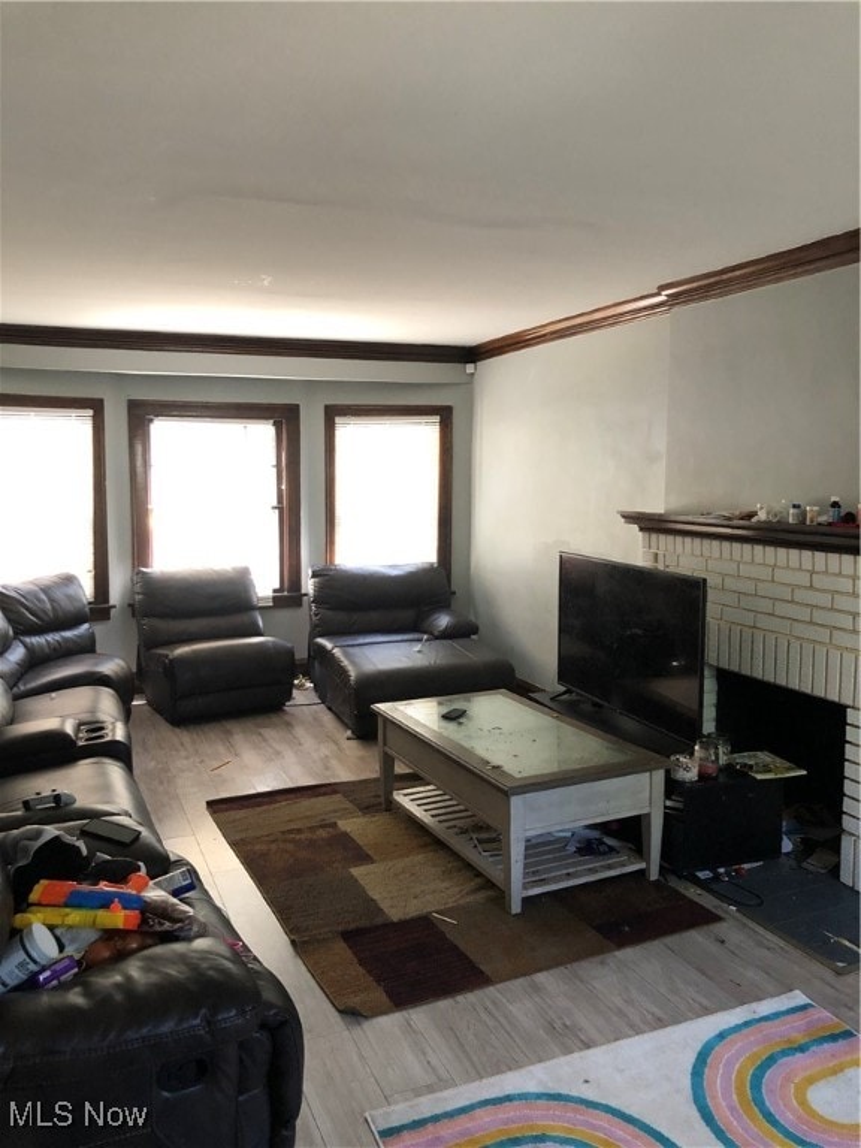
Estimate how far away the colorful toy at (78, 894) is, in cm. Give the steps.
Edges: (31, 894), (144, 898)
Real span across the view ≈ 25.3 cm
Apparent span = sqrt((144 - 31)^2 + (898 - 894)^2) = 113 px
Focal length ≈ 940 px
Depth = focal length * real span / apparent span = 940 * 25.3 / 113 = 210.5 cm
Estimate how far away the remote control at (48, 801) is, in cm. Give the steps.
Edges: (21, 805), (75, 797)
Real span across the view ≈ 16.9 cm
Apparent span = sqrt((75 - 21)^2 + (805 - 797)^2) = 55 px
Depth = focal length * real span / apparent span = 940 * 16.9 / 55 = 288.8 cm
